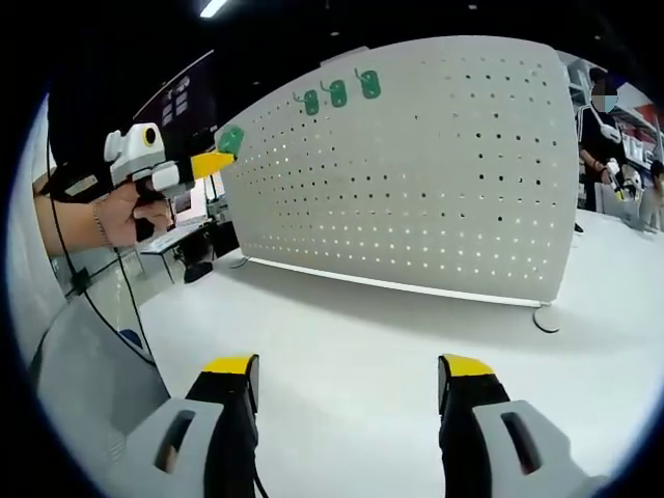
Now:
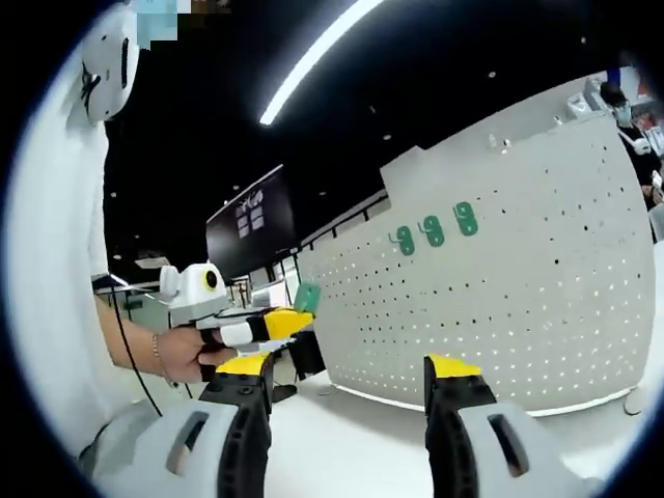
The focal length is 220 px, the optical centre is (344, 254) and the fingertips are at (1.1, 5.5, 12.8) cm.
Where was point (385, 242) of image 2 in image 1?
[292, 104]
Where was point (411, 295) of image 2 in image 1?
[313, 153]
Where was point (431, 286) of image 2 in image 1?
[331, 144]
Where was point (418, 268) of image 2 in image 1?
[321, 127]
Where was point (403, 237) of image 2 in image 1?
[309, 98]
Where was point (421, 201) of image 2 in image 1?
[332, 70]
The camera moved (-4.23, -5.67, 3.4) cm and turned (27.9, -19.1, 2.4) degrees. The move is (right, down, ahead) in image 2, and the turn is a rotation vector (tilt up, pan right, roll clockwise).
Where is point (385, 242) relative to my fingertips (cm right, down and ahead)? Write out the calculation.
Match in image 1: (292, 104)
Lens distortion: too large to triangulate
Estimated depth ~ 36.0 cm
Right of the camera ~ 6.8 cm
Down from the camera ~ -2.1 cm
From the fingertips = (right, down, depth) - fingertips = (6.8, -2.1, 36.0) - (1.1, 5.5, 12.8) = (5.7, -7.6, 23.2) cm
If I closed now, would that point be between the fingertips? no
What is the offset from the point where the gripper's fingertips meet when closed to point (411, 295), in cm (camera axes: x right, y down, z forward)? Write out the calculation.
Match in image 1: (313, 153)
Lens distortion: too large to triangulate
Estimated depth ~ 33.1 cm
Right of the camera ~ 10.5 cm
Down from the camera ~ 6.3 cm
From the fingertips = (right, down, depth) - fingertips = (10.5, 6.3, 33.1) - (1.1, 5.5, 12.8) = (9.4, 0.8, 20.3) cm
If I closed now, would that point be between the fingertips? no
